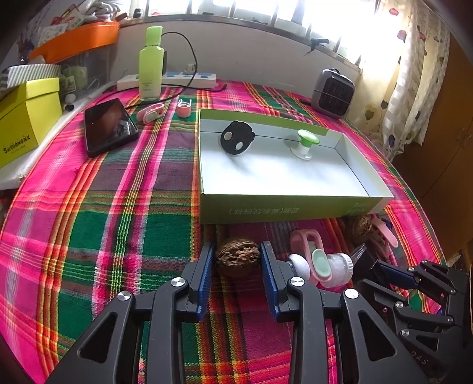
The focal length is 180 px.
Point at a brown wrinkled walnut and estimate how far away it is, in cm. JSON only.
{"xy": [237, 256], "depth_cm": 10.6}
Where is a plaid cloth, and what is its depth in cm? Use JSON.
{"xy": [91, 229], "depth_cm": 11.6}
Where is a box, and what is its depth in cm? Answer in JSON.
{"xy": [265, 183], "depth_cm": 18.6}
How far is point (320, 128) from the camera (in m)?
0.246
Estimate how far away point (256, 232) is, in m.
0.148
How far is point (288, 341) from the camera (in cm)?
9.5
